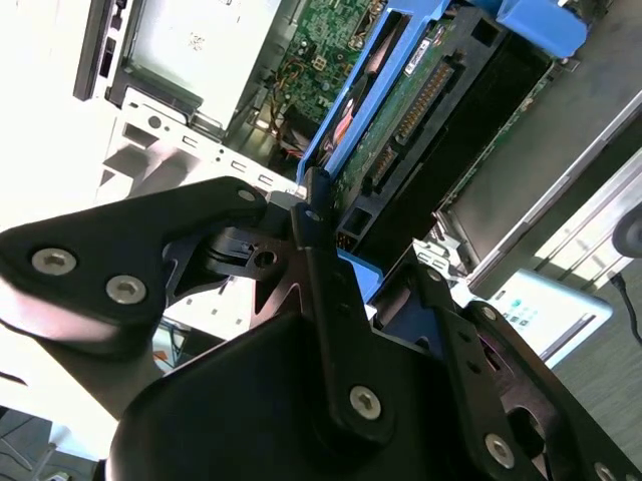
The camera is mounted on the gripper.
Is the camera more than 60 mm away from the spot at <241, 230>?

yes

In this picture, how far from the camera is the spot at <168, 83> (mm)? Roughly is fine.

around 274 mm

The spot at <88, 302> to the spot at <509, 381>, how far (mm)? Roughly is fine.

around 103 mm

Looking at this photo, what's the depth of the spot at <340, 67> (mm)? Roughly is fine.

around 391 mm

What's the length of the vector from the spot at <241, 230> to the spot at <340, 67> (mm)? Roughly is fine.

around 330 mm

Which object has the greater depth, the spot at <509, 381> or the spot at <69, 55>?

the spot at <69, 55>

